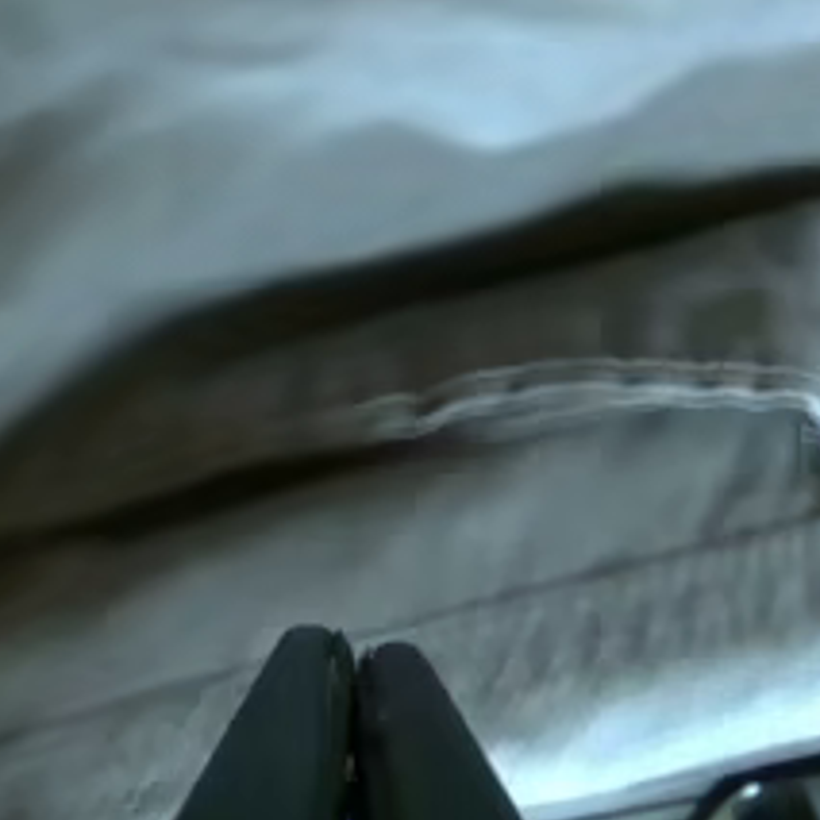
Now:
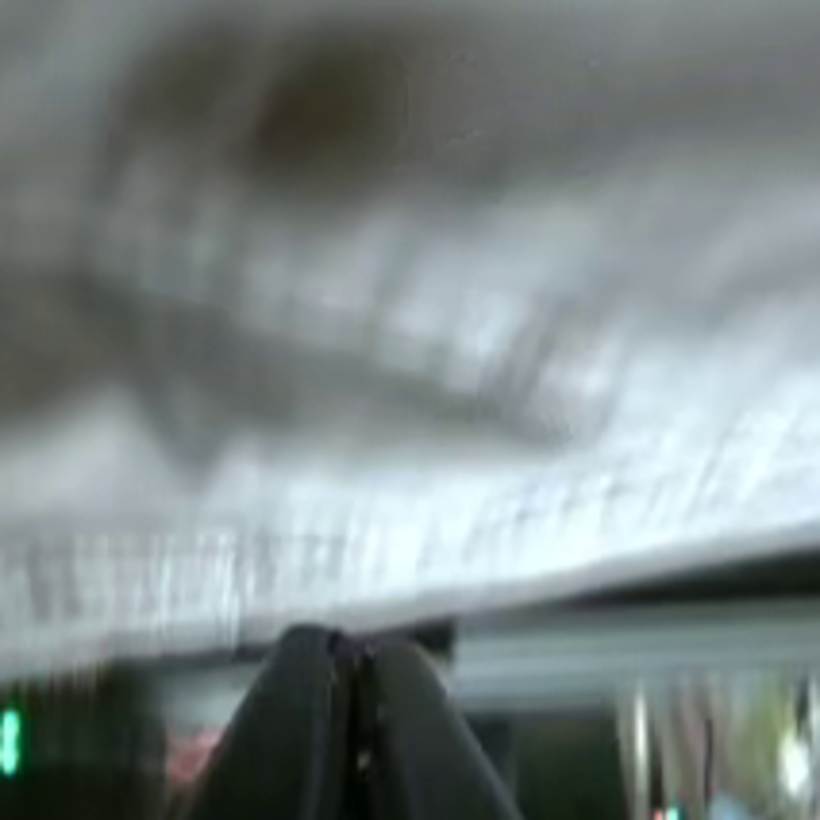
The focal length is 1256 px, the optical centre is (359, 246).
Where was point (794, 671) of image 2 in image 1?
out of view
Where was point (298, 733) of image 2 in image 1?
on the gripper
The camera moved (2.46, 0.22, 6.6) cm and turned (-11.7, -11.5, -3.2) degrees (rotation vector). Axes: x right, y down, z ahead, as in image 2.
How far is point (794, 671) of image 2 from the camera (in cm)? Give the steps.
Match in image 1: out of view, so can't triangulate
Estimated depth ≈ 31.4 cm
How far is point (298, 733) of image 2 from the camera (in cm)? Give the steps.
Match in image 1: it moves with the camera, so can't triangulate
Estimated depth ≈ 7.4 cm
